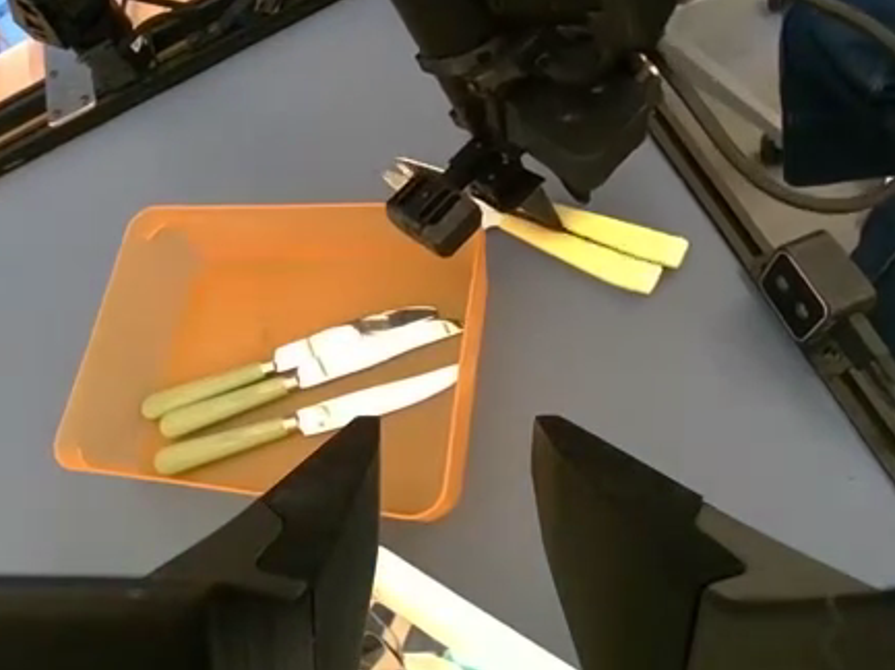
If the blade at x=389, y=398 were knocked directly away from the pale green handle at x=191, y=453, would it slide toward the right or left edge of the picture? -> right
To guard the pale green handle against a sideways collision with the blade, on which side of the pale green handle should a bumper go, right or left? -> right
